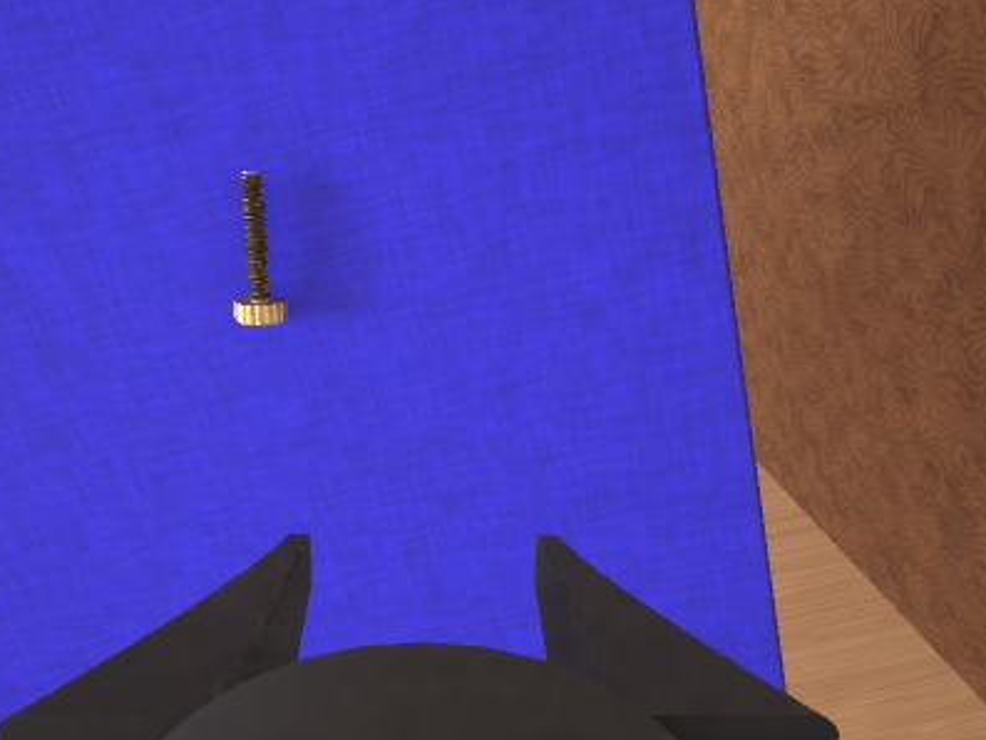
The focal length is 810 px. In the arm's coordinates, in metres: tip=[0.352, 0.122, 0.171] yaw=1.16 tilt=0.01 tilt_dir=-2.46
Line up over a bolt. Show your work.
Bolt: at (259, 266)
Going straight down, the gripper lands at: (428, 376)
Gap right in the image ≈ -0.046 m
Gap up in the image ≈ 0.033 m
Image right, in the arm's axes = (cos(yaw), sin(yaw)) = (cos(1.16), sin(1.16)) = (0.399, 0.917)
Image up, in the arm's axes = (-sin(yaw), cos(yaw)) = (-0.917, 0.399)
Move = gap right × image right + gap up × image up = -0.046 × (0.399, 0.917) + 0.033 × (-0.917, 0.399) = (-0.049, -0.029) m
Goal = tip + move = (0.352, 0.122) + (-0.049, -0.029) = (0.303, 0.093) m
Distance to move = √((-0.049)² + (-0.029)²) = 0.057 m
Already lined up (within 0.02 m)? 0.057 ≥ 0.02, so no
